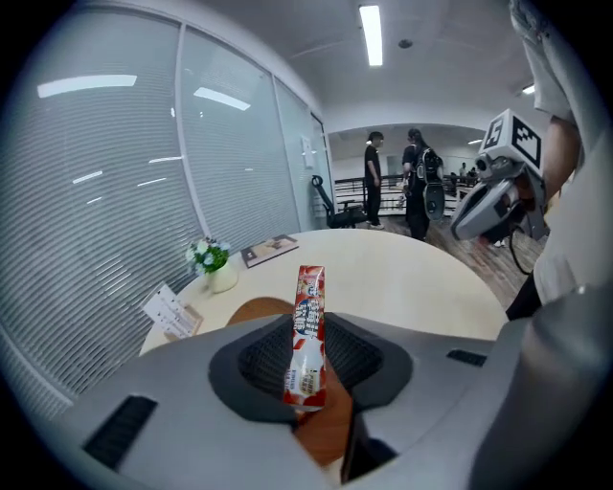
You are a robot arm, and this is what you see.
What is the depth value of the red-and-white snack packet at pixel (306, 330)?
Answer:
0.111 metres.
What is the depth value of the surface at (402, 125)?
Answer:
2.265 metres.
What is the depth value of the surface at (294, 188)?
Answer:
1.550 metres.
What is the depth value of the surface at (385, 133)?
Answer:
2.846 metres.
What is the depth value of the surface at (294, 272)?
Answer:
0.459 metres.
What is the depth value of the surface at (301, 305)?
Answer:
0.125 metres.
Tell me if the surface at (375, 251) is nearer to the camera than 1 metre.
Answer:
Yes.
